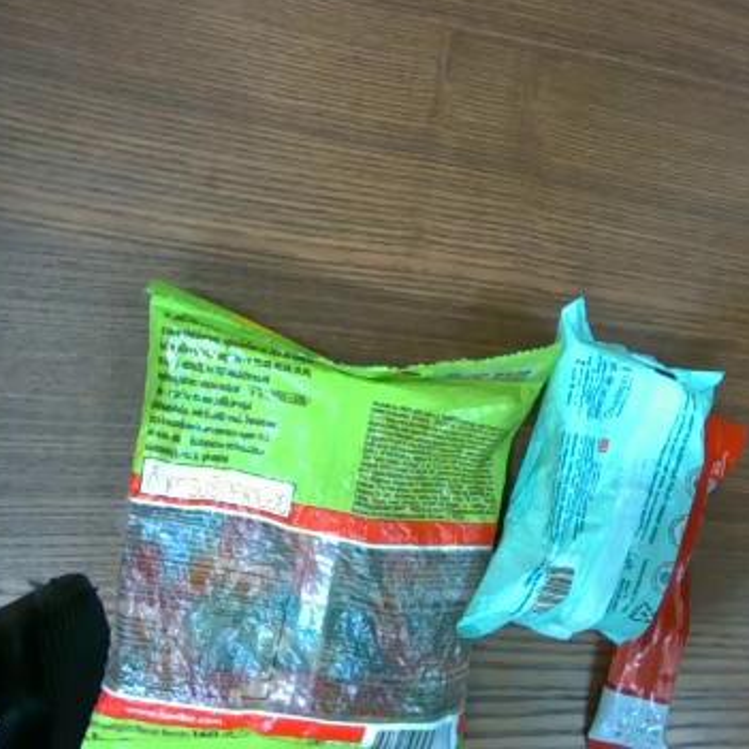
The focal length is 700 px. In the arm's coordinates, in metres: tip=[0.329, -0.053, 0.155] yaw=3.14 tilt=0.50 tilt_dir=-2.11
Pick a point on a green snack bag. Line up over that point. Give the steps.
Green snack bag: pixel (316, 481)
Going straight down, the gripper lands at: (340, 453)
Gap right in the image ≈ -0.007 m
Gap up in the image ≈ -0.009 m
Image right, in the arm's axes = (cos(yaw), sin(yaw)) = (cos(3.14), sin(3.14)) = (-1.000, 0.002)
Image up, in the arm's axes = (-sin(yaw), cos(yaw)) = (-0.002, -1.000)
Move = gap right × image right + gap up × image up = -0.007 × (-1.000, 0.002) + (-0.009) × (-0.002, -1.000) = (0.007, 0.009) m
New position = tip + move = (0.329, -0.053) + (0.007, 0.009) = (0.336, -0.044) m
Distance to move = √(0.007² + 0.009²) = 0.011 m
Lined up to begin with (within 0.02 m)? 0.011 < 0.02, so yes
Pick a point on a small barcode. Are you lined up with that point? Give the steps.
Small barcode: pixel (553, 590)
Going straight down, the gripper lands at: (340, 453)
Gap right in the image ≈ 0.075 m
Gap up in the image ≈ -0.050 m
Image right, in the arm's axes = (cos(yaw), sin(yaw)) = (cos(3.14), sin(3.14)) = (-1.000, 0.002)
Image up, in the arm's axes = (-sin(yaw), cos(yaw)) = (-0.002, -1.000)
Move = gap right × image right + gap up × image up = 0.075 × (-1.000, 0.002) + (-0.050) × (-0.002, -1.000) = (-0.075, 0.050) m
New position = tip + move = (0.329, -0.053) + (-0.075, 0.050) = (0.254, -0.003) m
Distance to move = √((-0.075)² + 0.050²) = 0.090 m
Lined up (within 0.02 m)? 0.090 ≥ 0.02, so no
